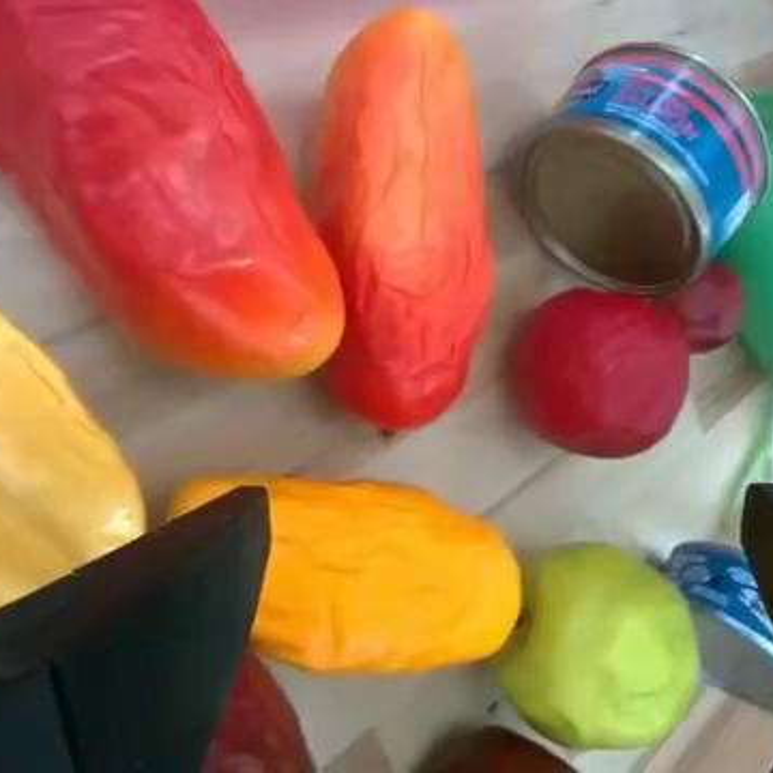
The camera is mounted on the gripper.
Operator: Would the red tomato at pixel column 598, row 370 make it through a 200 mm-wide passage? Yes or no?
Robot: Yes
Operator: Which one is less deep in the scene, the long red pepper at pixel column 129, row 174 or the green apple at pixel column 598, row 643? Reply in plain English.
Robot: Closer: the long red pepper
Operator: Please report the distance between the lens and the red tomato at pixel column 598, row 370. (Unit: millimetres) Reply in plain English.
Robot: Close to 243 mm.
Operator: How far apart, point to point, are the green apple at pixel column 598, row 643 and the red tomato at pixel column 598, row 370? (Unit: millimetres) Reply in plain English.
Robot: I'd say 92 mm.
